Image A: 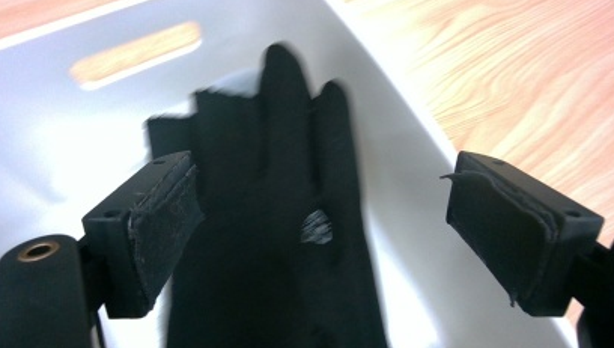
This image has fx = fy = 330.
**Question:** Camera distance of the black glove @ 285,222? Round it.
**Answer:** About 8 inches.

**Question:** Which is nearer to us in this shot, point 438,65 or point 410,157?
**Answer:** Point 410,157 is closer.

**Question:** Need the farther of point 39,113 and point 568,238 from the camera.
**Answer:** Point 39,113 is further away.

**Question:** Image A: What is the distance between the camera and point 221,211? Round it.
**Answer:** Its depth is about 8 inches.

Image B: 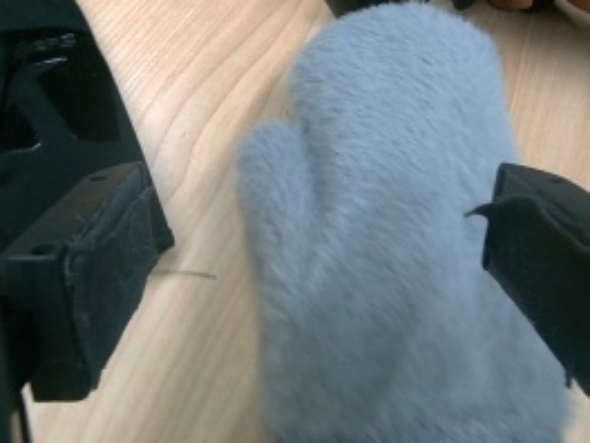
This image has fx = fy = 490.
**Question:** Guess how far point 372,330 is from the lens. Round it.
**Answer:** Around 7 inches.

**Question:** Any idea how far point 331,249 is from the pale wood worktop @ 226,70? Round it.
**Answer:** Close to 5 inches.

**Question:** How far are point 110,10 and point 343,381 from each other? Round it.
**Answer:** I'd say 8 inches.

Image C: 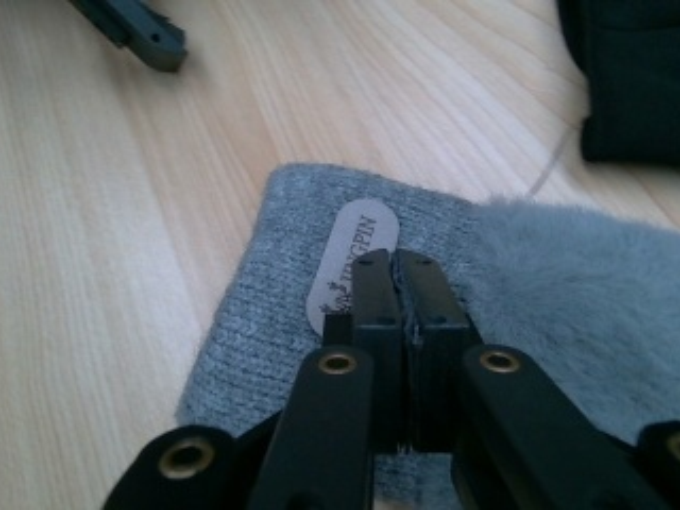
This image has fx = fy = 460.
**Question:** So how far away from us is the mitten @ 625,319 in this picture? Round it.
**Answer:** I'd say 4 inches.

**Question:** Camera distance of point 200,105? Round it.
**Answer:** Maybe 7 inches.

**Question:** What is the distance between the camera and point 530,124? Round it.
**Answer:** Looks like 6 inches.

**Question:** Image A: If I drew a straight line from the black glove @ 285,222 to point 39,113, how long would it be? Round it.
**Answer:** Around 6 inches, point to point.

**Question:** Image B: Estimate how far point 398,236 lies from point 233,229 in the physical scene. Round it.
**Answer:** Roughly 3 inches.

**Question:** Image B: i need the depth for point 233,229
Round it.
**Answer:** The camera is 8 inches from point 233,229.

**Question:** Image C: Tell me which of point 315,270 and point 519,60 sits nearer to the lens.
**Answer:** Point 315,270, by the look of it.

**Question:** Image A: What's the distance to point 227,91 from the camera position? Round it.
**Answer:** It's about 9 inches away.

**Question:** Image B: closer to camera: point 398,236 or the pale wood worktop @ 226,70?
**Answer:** Pretty sure it's point 398,236.

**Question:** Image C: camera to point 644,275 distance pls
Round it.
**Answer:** Roughly 4 inches from the viewpoint.

